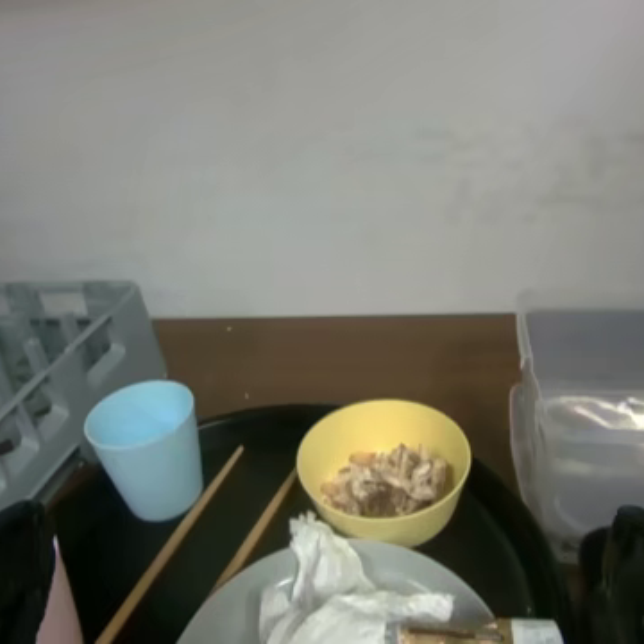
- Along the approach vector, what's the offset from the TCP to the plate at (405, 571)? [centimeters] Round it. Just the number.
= 19
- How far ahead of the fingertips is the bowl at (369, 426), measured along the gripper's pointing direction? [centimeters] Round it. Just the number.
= 31
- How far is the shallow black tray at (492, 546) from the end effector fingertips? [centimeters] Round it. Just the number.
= 33
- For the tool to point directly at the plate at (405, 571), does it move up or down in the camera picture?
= down
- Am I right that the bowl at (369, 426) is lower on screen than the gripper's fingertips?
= no
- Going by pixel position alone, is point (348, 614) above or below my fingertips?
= below
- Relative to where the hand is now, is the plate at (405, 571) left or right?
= right
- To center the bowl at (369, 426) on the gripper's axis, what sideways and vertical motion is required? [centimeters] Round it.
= right by 3, down by 19
